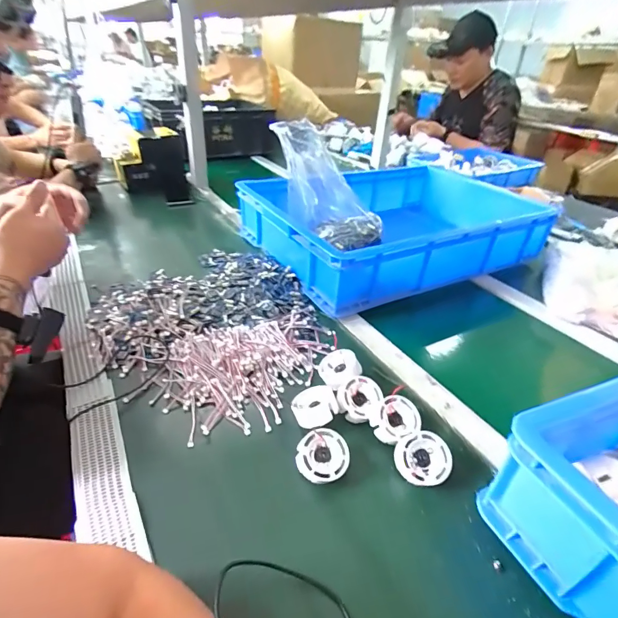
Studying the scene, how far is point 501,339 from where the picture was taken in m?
0.915

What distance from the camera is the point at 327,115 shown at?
2.104 m

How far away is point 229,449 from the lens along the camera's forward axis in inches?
18.05

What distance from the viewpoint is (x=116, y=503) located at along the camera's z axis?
1.287 feet

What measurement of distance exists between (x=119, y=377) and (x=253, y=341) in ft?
0.646

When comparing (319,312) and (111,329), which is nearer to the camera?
(111,329)

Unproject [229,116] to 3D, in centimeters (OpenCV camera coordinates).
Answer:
(-31.4, -75.7, 153.5)

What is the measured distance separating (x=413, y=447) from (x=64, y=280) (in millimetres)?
677

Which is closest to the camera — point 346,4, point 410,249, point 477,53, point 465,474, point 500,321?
point 465,474

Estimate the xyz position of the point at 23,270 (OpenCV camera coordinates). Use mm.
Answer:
(-401, -54, 530)

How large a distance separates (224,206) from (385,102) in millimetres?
764

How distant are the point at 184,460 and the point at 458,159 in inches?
51.20

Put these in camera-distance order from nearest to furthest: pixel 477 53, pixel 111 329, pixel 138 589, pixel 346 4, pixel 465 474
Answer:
pixel 138 589 < pixel 465 474 < pixel 111 329 < pixel 346 4 < pixel 477 53

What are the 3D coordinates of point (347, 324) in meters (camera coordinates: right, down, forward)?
(0.065, 0.026, 0.651)

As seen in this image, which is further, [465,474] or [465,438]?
[465,438]

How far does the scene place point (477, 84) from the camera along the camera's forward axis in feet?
5.695

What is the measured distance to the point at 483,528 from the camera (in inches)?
14.83

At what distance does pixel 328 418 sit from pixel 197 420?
0.168m

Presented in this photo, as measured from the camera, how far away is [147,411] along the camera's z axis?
0.493 meters

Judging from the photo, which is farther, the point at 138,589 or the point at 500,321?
the point at 500,321

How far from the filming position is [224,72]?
1908 mm

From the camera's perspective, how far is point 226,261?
0.801 meters
